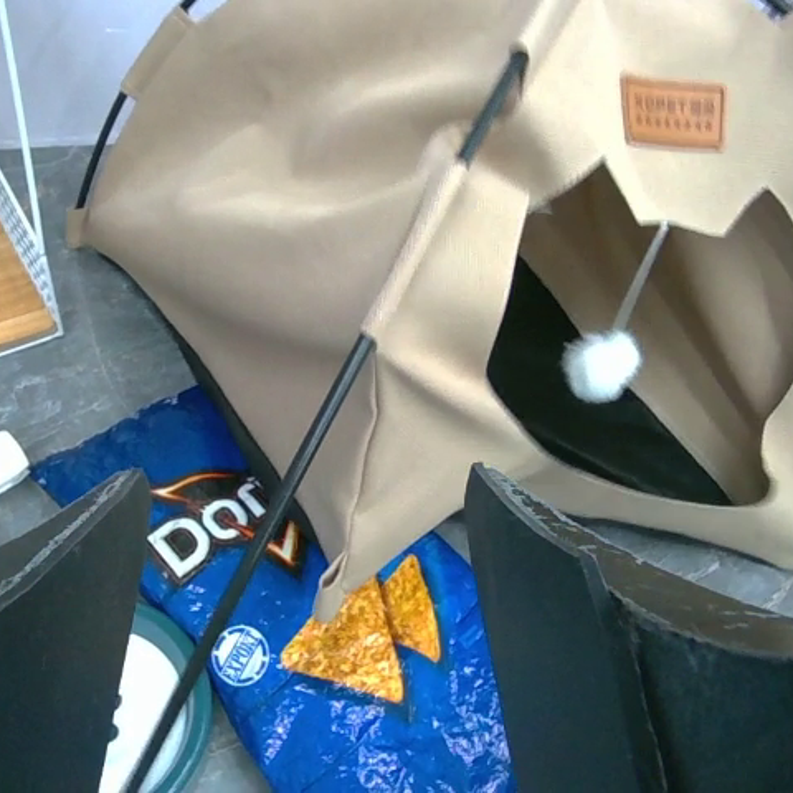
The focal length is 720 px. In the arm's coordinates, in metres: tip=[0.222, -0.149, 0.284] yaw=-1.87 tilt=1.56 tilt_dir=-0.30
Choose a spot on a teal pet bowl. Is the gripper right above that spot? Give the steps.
Teal pet bowl: at (162, 648)
Going straight down, the gripper lands at: (237, 779)
Offset right in the image ≈ -0.043 m
Offset up in the image ≈ 0.053 m
Image right, in the arm's axes = (cos(yaw), sin(yaw)) = (cos(-1.87), sin(-1.87)) = (-0.295, -0.956)
Image up, in the arm's axes = (-sin(yaw), cos(yaw)) = (0.956, -0.295)
Move = offset right × image right + offset up × image up = -0.043 × (-0.295, -0.956) + 0.053 × (0.956, -0.295) = (0.063, 0.025) m
New position = tip + move = (0.222, -0.149) + (0.063, 0.025) = (0.285, -0.124) m
Distance to move = √(0.063² + 0.025²) = 0.068 m
Lined up (within 0.02 m)? 0.068 ≥ 0.02, so no
